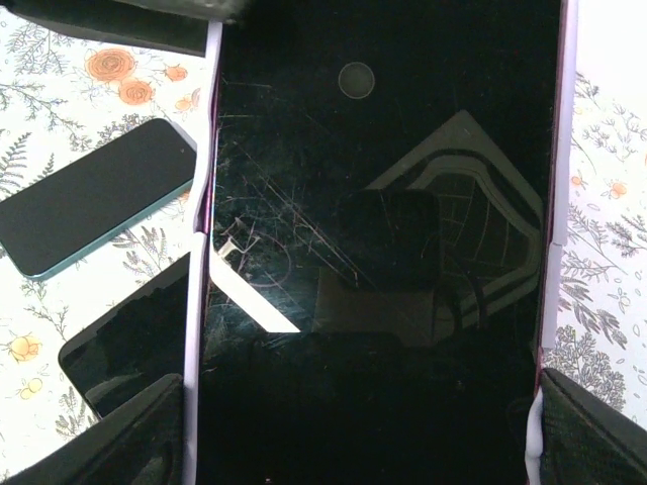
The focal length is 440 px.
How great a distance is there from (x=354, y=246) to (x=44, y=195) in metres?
0.325

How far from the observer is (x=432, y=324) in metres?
0.085

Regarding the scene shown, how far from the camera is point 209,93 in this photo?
90 millimetres

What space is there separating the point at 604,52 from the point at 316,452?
1.795 feet

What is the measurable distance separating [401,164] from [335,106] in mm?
18

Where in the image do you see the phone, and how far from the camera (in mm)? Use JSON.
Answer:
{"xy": [380, 202], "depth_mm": 87}

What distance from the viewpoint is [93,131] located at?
36.9cm

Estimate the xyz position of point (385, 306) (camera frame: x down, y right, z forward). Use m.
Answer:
(0.013, 0.013, 0.086)

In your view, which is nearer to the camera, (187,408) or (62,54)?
(187,408)

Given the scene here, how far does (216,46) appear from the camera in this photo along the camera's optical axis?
0.090 metres

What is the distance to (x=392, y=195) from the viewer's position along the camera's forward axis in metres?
0.086

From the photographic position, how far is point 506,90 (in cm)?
8.5

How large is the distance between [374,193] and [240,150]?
0.093ft

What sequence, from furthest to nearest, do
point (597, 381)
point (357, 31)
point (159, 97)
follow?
point (159, 97)
point (597, 381)
point (357, 31)

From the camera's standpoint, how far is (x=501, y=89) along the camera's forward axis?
0.280 ft

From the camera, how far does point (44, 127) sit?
36.8cm

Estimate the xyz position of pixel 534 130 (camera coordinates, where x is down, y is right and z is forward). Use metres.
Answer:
(-0.023, 0.043, 0.085)

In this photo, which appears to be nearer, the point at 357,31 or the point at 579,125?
the point at 357,31
